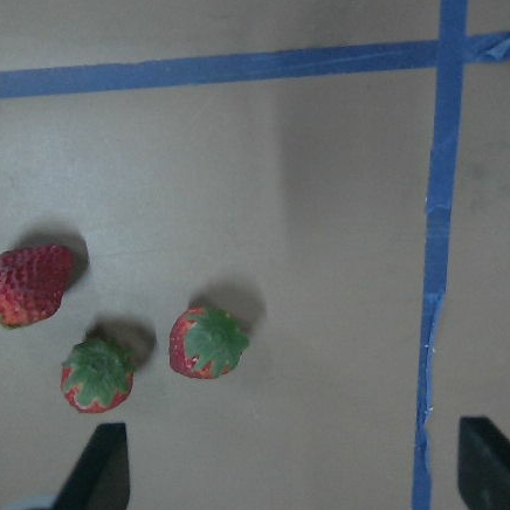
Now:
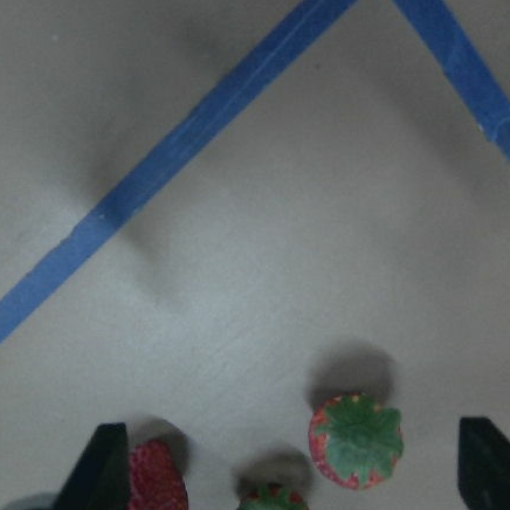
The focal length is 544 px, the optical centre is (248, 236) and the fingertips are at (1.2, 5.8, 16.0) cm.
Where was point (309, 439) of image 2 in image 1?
[176, 322]
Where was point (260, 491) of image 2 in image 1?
[109, 340]
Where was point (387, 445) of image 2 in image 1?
[231, 353]
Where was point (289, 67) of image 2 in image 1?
[352, 74]
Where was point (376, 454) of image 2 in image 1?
[220, 353]
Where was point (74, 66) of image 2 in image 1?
out of view
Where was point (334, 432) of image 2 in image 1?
[202, 322]
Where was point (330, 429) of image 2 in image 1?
[200, 319]
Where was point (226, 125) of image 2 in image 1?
[290, 77]
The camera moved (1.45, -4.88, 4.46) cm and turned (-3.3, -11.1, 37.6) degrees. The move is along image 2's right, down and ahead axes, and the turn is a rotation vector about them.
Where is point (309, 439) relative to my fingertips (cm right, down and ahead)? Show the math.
Match in image 1: (176, 322)
Lens distortion: small
Without the rotation = (176, 322) rotated by (3.3, 11.1, -37.6) degrees = (332, 285)
Parallax in y = 285 - 439 = -154 px
Pixels from centre = 285 - 236 = 49 px
Depth = (focal length × move down - pixels from centre × move ahead) / parallax = (544 × (-4.88) - 49 × 4.46) / (-154) = (-2654.72 - 218.54) / (-154) = -2873.26 / (-154) = 18.7 cm
Right of the camera = (x - centre x) × depth / focal length = (309 - 248) × 18.7 / 544 = 2.1 cm
Down from the camera = (y - centre y) × depth / focal length = (439 - 236) × 18.7 / 544 = 7.0 cm
Offset = (right, down, depth) - fingertips = (2.1, 7.0, 18.7) - (1.2, 5.8, 16.0) = (0.9, 1.2, 2.7) cm
If I closed now, would that point be between the fingertips? no
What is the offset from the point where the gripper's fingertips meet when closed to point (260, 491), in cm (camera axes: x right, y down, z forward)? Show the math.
Match in image 1: (109, 340)
Lens distortion: small
Without the rotation = (109, 340) rotated by (3.3, 11.1, -37.6) degrees = (290, 337)
Parallax in y = 337 - 491 = -154 px
Pixels from centre = 337 - 236 = 101 px
Depth = (focal length × move down - pixels from centre × move ahead) / parallax = (544 × (-4.88) - 101 × 4.46) / (-154) = (-2654.72 - 450.46) / (-154) = -3105.18 / (-154) = 20.2 cm
Right of the camera = (x - centre x) × depth / focal length = (260 - 248) × 20.2 / 544 = 0.4 cm
Down from the camera = (y - centre y) × depth / focal length = (491 - 236) × 20.2 / 544 = 9.5 cm
Offset = (right, down, depth) - fingertips = (0.4, 9.5, 20.2) - (1.2, 5.8, 16.0) = (-0.8, 3.7, 4.2) cm
If I closed now, would that point be between the fingertips? no
